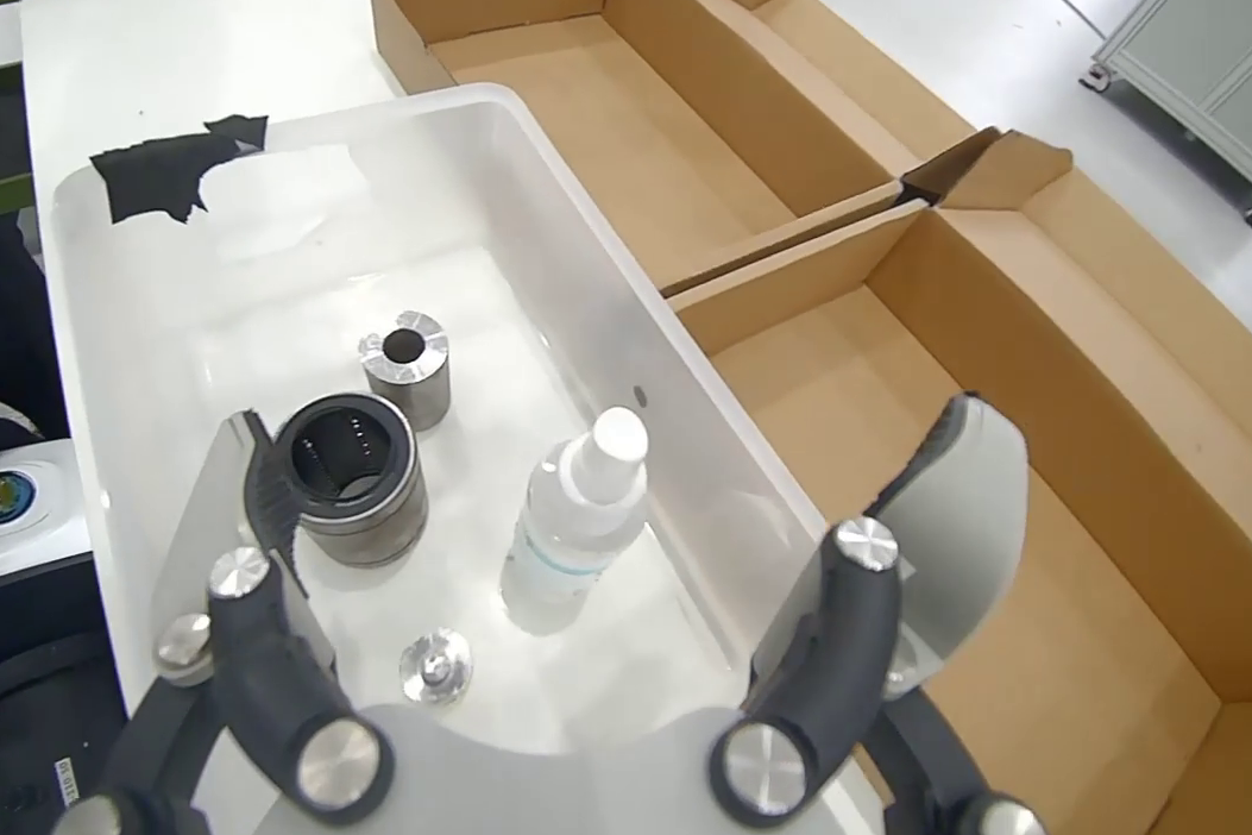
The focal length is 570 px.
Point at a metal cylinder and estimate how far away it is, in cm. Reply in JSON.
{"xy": [407, 371], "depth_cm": 24.3}
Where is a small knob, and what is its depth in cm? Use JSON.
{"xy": [435, 666], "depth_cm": 22.6}
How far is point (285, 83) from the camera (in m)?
0.402
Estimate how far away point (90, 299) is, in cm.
21.0
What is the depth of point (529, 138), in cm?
26.2
